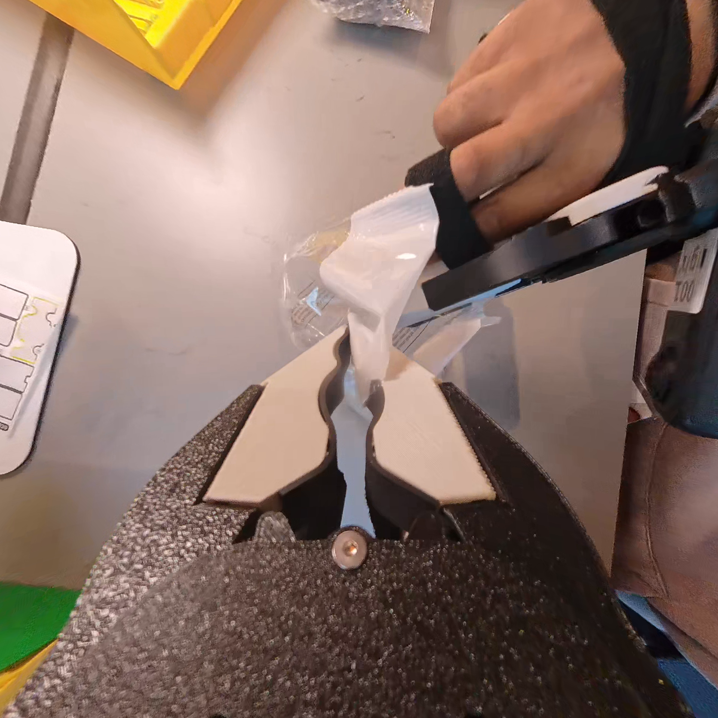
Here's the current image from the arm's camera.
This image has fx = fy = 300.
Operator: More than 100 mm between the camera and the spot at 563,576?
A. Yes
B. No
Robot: B
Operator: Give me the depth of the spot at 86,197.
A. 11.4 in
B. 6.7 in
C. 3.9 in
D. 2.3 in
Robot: A
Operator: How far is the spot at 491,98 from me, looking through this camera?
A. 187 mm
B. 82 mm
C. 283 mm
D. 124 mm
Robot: D
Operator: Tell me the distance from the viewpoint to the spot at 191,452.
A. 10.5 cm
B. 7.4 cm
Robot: B
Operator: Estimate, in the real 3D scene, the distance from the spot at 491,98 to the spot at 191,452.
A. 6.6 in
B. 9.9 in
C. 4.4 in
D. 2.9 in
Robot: A
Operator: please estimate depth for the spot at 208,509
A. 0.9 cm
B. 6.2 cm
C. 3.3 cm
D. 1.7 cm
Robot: B
